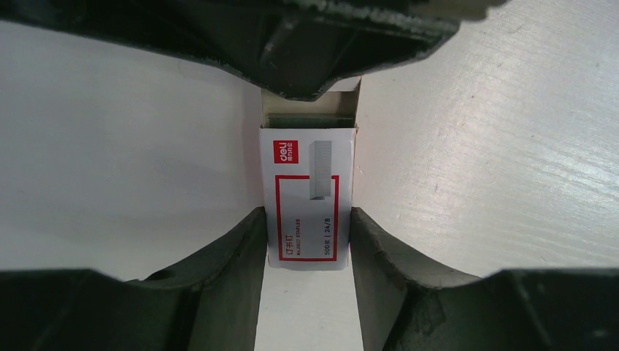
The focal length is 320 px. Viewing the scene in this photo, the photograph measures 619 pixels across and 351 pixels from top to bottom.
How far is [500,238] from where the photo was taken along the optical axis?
0.528 feet

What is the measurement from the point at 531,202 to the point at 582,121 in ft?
0.138

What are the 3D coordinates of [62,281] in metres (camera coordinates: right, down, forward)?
(-0.026, 0.011, 0.033)

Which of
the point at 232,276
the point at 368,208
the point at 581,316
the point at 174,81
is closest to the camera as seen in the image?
the point at 581,316

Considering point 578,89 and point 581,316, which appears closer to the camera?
point 581,316

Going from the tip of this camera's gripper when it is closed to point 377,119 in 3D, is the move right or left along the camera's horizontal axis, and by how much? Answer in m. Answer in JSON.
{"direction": "right", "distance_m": 0.030}

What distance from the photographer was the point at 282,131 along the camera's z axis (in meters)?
0.123

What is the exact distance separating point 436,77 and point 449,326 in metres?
0.109

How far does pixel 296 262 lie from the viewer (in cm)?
14.6

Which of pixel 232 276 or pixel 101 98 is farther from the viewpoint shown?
pixel 101 98

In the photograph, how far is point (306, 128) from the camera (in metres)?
0.125

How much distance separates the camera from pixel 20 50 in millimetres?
124

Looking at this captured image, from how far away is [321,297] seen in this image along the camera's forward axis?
173mm

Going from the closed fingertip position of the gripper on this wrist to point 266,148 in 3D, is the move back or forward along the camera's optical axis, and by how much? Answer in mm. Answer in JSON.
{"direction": "back", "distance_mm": 24}

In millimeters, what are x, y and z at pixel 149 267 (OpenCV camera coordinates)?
(-85, 46, 163)

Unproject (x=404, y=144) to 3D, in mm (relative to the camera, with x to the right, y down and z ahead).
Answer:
(41, -15, 141)

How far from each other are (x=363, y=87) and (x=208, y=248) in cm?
8.8

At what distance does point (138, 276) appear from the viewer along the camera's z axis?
0.165 m

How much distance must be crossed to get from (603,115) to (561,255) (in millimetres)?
74

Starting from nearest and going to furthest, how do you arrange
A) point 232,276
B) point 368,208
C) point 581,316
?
point 581,316 → point 232,276 → point 368,208

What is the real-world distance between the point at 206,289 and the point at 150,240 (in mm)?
115

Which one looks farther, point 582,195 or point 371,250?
point 582,195

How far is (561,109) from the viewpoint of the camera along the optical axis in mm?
137

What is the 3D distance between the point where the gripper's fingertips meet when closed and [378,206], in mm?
35

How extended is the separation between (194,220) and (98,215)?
46mm

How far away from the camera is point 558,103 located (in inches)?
5.35

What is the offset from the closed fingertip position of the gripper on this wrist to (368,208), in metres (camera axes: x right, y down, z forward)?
(0.029, -0.003, 0.003)
